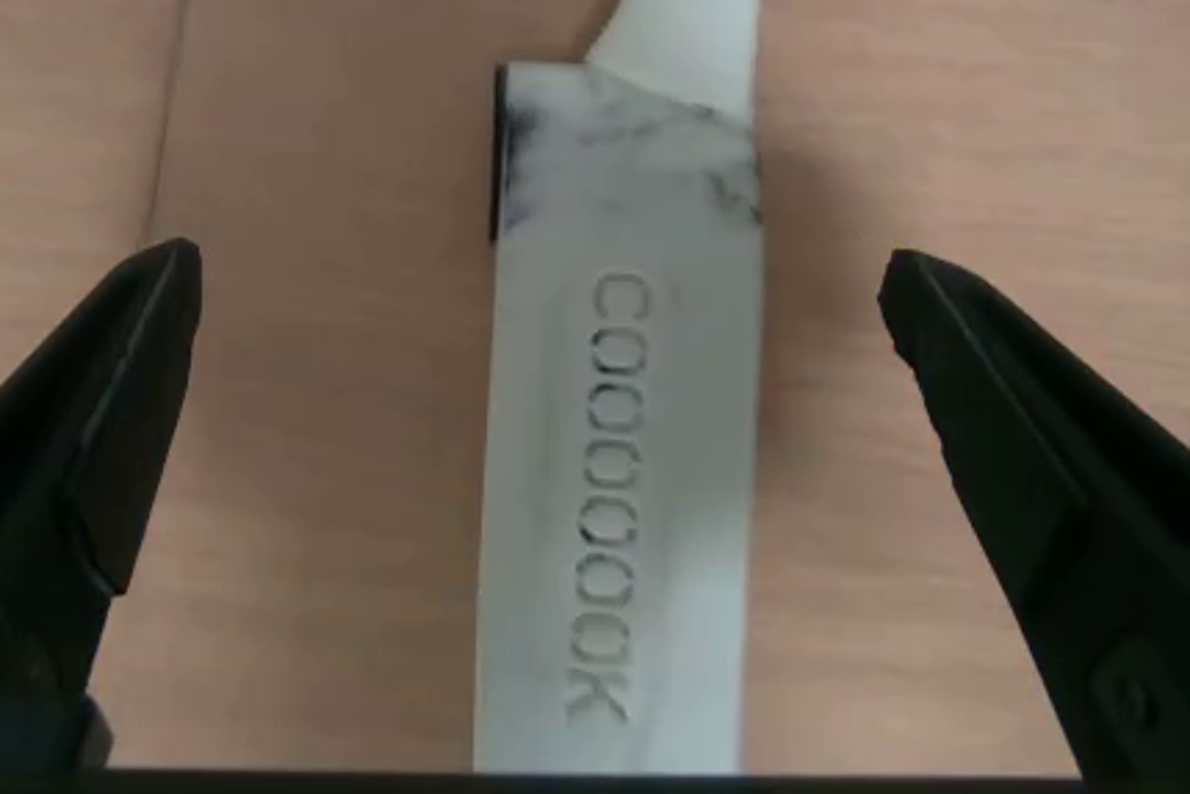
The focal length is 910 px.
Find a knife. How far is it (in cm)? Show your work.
Pixel: (640, 435)
Edge pixels: (495, 278), (761, 291)
Apparent size = √((761 − 495)² + (291 − 278)²) = 266 px
Actual size ≈ 4.7 cm
Distance from the camera = focal length × actual size / apparent size = 910 × 4.7 / 266 = 16.1 cm
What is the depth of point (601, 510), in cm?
15.3
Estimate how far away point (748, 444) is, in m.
0.156
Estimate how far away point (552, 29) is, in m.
0.185
